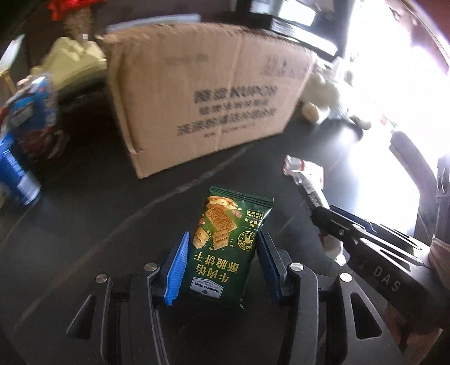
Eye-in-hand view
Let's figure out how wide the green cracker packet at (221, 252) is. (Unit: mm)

roughly 43 mm

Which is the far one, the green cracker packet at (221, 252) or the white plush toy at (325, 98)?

the white plush toy

